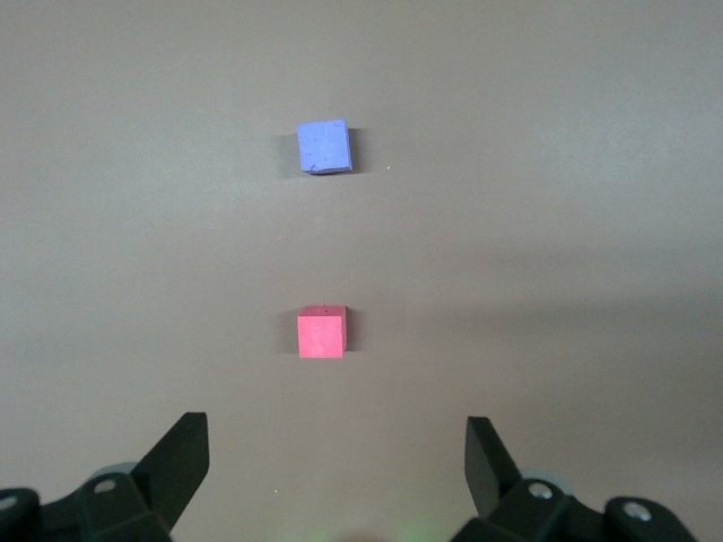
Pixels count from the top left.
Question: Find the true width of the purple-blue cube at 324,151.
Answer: about 6.4 cm

